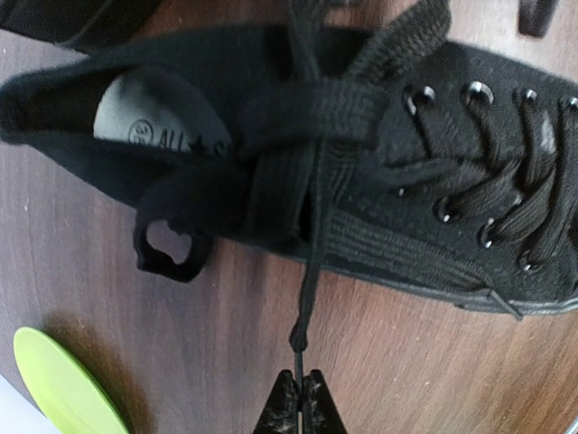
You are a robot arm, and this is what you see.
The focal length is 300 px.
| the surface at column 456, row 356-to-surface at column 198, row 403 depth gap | 1.5 inches |
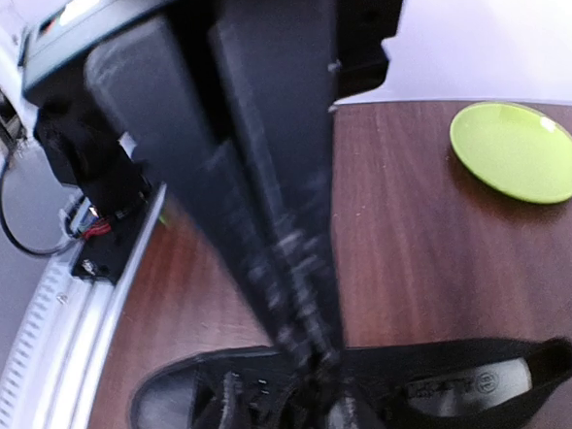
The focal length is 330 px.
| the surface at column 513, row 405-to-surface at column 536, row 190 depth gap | 5.2 inches |
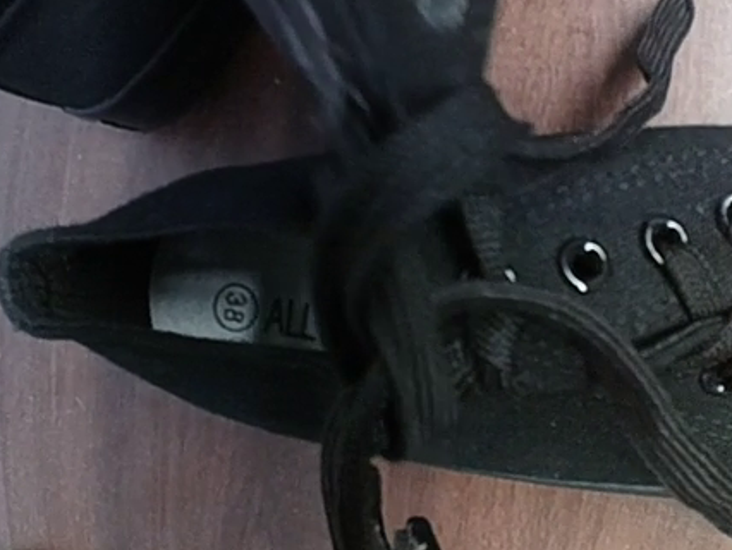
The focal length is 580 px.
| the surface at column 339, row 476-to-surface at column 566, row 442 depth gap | 0.9 inches |
